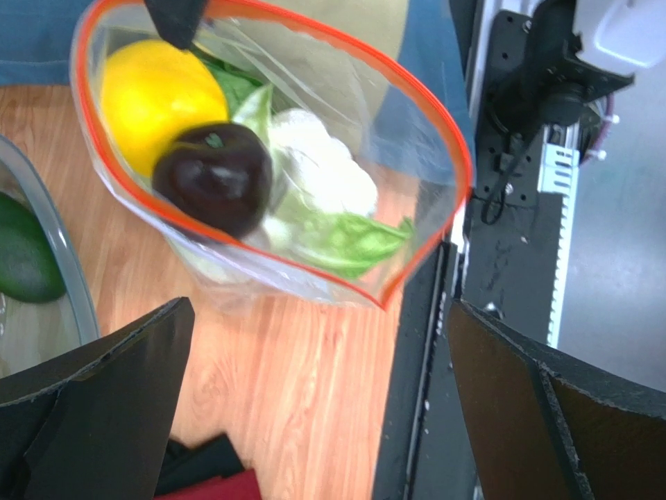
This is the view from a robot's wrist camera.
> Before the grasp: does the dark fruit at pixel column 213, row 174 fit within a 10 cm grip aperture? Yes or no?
yes
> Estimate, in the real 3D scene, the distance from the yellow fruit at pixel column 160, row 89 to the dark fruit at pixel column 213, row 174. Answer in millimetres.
about 62 mm
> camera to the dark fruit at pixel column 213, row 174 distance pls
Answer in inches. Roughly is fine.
about 9 in
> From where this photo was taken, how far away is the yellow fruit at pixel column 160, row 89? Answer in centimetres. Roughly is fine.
about 24 cm
